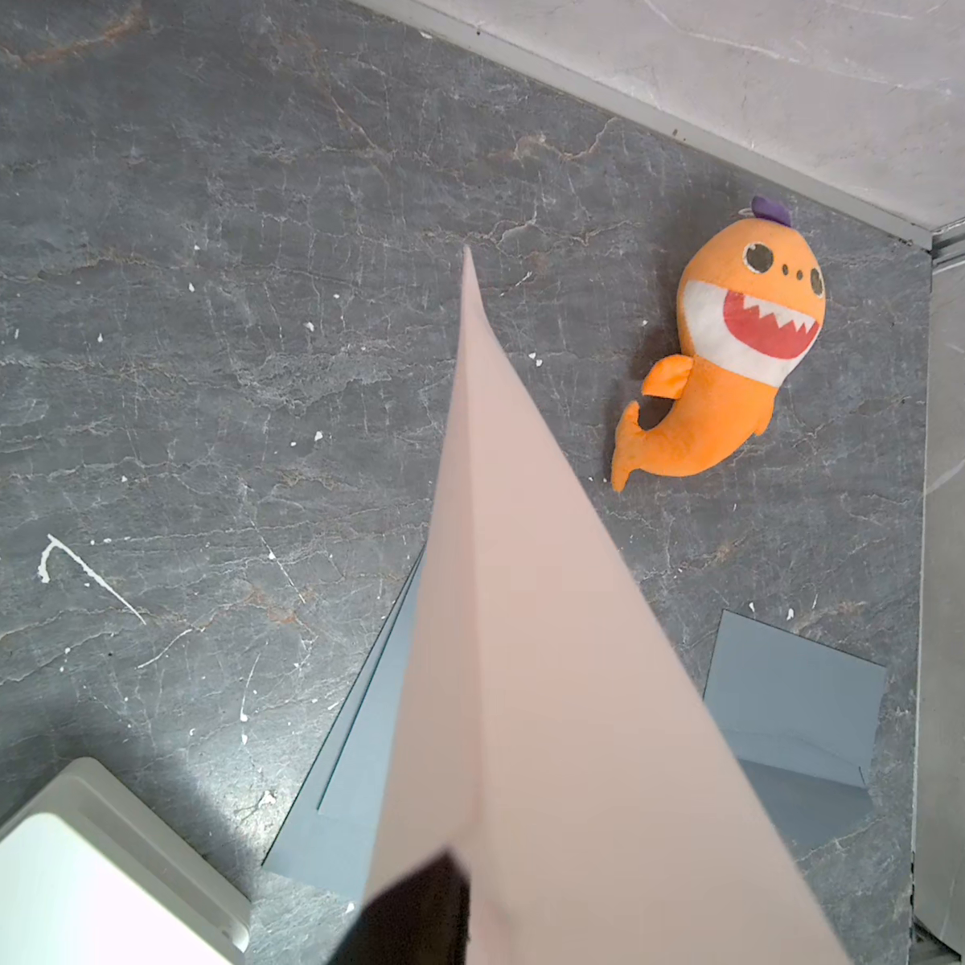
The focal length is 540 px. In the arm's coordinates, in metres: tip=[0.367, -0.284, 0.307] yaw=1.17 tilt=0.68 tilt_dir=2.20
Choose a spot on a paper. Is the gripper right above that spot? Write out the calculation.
Paper: at (567, 775)
Going straight down, the gripper lands at: (343, 584)
Gap right in the picture ≈ 0.004 m
Gap up in the picture ≈ 0.003 m
Picture right, in the arm's axes = (cos(yaw), sin(yaw)) = (cos(1.17), sin(1.17)) = (0.390, 0.921)
Picture up, in the arm's axes = (-sin(yaw), cos(yaw)) = (-0.921, 0.390)
Move = gap right × picture right + gap up × picture up = 0.004 × (0.390, 0.921) + 0.003 × (-0.921, 0.390) = (-0.001, 0.005) m
New position = tip + move = (0.367, -0.284) + (-0.001, 0.005) = (0.366, -0.279) m
Length of the move = √((-0.001)² + 0.005²) = 0.005 m
Lined up (within 0.02 m)? 0.005 < 0.02, so yes
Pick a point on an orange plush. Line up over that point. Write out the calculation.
Orange plush: at (754, 289)
Going straight down, the gripper lands at: (343, 584)
Gap right in the picture ≈ 0.279 m
Gap up in the picture ≈ 0.198 m
Picture right, in the arm's axes = (cos(yaw), sin(yaw)) = (cos(1.17), sin(1.17)) = (0.390, 0.921)
Picture up, in the arm's axes = (-sin(yaw), cos(yaw)) = (-0.921, 0.390)
Move = gap right × picture right + gap up × picture up = 0.279 × (0.390, 0.921) + 0.198 × (-0.921, 0.390) = (-0.074, 0.334) m
New position = tip + move = (0.367, -0.284) + (-0.074, 0.334) = (0.293, 0.050) m
Length of the move = √((-0.074)² + 0.334²) = 0.342 m
Lined up before moving (within 0.02 m)? 0.342 ≥ 0.02, so no
